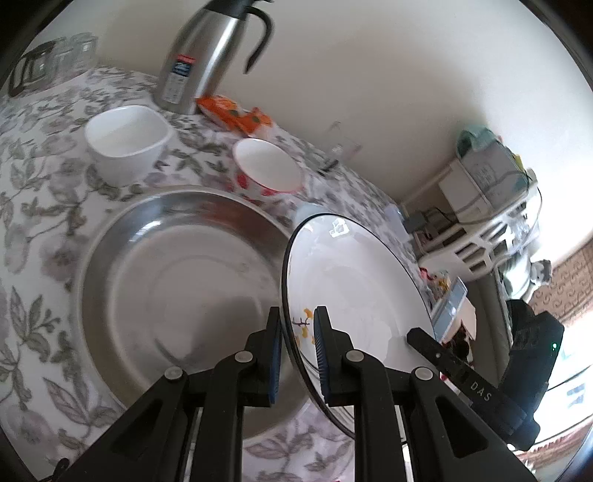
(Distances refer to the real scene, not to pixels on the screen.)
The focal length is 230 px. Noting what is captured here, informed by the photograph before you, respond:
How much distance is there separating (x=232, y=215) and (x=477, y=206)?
0.654 meters

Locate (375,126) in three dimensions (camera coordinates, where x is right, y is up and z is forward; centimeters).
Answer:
(22.3, 36.0, 53.5)

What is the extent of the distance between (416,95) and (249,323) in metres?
0.670

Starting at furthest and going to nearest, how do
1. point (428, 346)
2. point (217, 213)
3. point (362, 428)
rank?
1. point (217, 213)
2. point (428, 346)
3. point (362, 428)

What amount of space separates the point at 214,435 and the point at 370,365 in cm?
5.6

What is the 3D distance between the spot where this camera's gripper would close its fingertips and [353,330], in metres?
0.060

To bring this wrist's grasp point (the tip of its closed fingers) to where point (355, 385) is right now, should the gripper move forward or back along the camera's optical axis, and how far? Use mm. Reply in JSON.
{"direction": "back", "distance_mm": 63}

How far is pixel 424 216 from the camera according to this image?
1.740 feet

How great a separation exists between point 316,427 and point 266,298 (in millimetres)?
170

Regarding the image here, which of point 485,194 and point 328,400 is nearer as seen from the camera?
point 328,400

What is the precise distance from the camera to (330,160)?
454 millimetres

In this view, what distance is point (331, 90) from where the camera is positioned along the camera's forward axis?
1.496 ft

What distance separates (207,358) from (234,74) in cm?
57.2

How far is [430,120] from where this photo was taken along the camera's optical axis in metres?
0.500

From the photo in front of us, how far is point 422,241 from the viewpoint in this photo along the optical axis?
0.696m

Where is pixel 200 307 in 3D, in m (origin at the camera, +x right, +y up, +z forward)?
(-0.085, -0.047, 0.188)

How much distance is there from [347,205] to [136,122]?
432mm

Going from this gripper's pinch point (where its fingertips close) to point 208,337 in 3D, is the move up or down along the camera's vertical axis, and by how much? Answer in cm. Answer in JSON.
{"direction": "down", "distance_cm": 3.7}

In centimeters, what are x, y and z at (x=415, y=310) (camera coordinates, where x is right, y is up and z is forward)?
(12.1, -5.6, 20.3)

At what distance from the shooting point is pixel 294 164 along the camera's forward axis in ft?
1.100

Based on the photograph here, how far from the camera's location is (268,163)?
1.119 feet

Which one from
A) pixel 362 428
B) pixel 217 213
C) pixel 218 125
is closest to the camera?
pixel 362 428

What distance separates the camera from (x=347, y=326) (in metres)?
0.164

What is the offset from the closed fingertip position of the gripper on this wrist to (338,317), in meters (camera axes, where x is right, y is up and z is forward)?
(0.031, -0.011, 0.031)

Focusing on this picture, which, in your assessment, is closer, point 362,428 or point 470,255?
point 362,428

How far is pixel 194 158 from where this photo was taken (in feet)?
0.985

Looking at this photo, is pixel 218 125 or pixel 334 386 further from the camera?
pixel 218 125
